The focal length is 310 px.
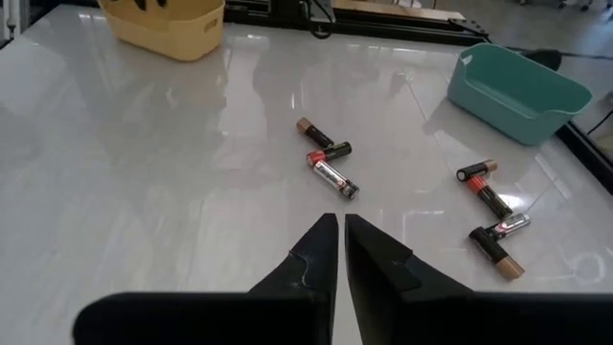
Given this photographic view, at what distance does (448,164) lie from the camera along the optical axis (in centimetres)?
35.1

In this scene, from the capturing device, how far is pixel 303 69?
1.485 feet

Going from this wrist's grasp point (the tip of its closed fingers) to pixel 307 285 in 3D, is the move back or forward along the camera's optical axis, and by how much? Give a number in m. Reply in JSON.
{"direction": "back", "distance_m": 0.049}

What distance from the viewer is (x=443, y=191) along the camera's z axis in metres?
0.321

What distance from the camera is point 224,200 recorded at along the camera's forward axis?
28.0cm

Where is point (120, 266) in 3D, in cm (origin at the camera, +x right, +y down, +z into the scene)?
(-14.0, 6.8, 22.8)

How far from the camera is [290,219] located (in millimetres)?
275

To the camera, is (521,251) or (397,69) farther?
(397,69)

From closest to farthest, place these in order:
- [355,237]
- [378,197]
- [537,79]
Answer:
[355,237]
[378,197]
[537,79]

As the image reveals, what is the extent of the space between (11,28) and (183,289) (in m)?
0.466

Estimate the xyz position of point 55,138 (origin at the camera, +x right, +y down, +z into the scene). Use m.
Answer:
(-0.252, -0.036, 0.305)

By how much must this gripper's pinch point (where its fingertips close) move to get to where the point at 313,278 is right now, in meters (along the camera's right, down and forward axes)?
(-0.010, 0.002, -0.046)

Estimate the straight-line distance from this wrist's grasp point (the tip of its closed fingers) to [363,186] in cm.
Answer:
20.8

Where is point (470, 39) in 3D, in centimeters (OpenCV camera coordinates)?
(30.2, -25.2, 57.6)

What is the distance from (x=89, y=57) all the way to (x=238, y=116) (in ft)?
0.752

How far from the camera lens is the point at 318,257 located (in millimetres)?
72

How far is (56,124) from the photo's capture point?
0.319 meters

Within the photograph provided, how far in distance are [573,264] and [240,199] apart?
30.8 centimetres

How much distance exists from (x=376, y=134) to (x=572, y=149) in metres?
0.259

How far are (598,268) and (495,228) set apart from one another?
9.9cm

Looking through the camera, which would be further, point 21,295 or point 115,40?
point 115,40

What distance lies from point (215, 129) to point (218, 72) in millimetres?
121

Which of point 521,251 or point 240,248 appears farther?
point 521,251

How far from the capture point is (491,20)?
127.06 inches

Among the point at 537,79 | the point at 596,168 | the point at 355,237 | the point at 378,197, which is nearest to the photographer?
the point at 355,237

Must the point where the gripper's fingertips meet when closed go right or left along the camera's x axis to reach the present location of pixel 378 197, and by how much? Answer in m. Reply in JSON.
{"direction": "right", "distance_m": 0.057}

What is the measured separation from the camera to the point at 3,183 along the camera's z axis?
26.3cm
